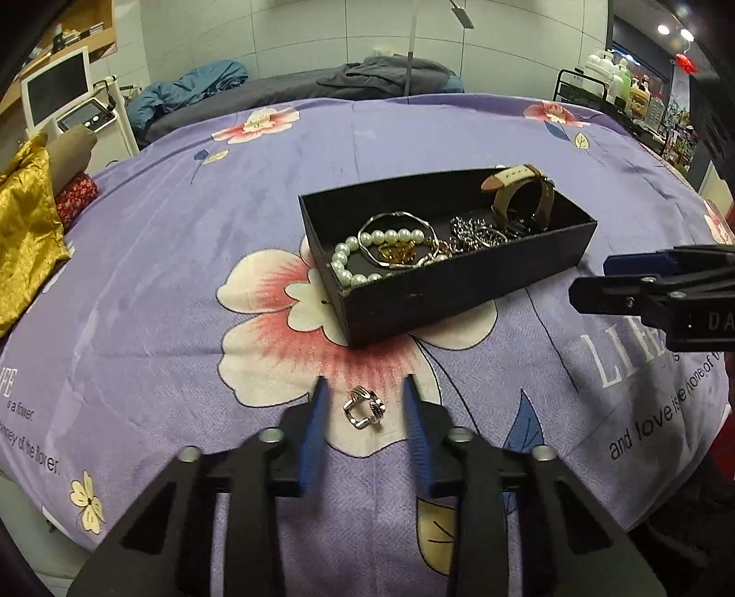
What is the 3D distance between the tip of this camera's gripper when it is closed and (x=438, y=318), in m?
0.053

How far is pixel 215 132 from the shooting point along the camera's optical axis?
414 millimetres

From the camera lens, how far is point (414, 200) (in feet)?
0.647

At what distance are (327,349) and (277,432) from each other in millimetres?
67

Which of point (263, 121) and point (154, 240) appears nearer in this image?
point (154, 240)

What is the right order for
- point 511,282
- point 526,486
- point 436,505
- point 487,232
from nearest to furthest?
point 526,486, point 436,505, point 511,282, point 487,232

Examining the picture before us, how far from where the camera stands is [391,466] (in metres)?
0.108

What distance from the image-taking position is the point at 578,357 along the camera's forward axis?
13.6 centimetres

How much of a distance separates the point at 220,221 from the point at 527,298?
258 millimetres

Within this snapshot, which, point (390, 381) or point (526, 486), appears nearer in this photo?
point (526, 486)

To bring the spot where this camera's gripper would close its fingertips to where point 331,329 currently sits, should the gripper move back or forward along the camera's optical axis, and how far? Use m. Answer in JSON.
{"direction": "forward", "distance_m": 0.021}

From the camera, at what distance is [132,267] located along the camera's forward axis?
0.191 m

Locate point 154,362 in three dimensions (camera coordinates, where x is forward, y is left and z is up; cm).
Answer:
(13.5, 13.2, -3.2)

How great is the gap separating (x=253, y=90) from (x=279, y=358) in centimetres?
125.2

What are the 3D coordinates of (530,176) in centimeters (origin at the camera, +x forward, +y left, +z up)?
(16.1, -11.7, 9.6)

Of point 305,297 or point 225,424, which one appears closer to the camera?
point 225,424

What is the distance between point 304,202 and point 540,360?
17.2 cm

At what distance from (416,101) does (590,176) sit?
36.0cm

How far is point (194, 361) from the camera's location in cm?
13.8

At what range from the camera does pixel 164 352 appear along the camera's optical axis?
140 mm

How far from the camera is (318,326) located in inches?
5.98

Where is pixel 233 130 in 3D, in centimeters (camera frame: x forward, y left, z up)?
(40.7, 25.2, 33.6)

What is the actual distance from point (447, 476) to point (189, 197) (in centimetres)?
34.9

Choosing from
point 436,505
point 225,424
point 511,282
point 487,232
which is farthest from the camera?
point 487,232

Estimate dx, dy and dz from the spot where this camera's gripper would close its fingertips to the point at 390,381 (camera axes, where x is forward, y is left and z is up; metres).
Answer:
(0.003, -0.011, 0.000)

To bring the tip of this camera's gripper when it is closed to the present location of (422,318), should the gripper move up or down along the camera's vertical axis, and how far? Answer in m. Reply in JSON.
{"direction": "up", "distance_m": 0.031}

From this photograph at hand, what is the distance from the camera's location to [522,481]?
61 mm
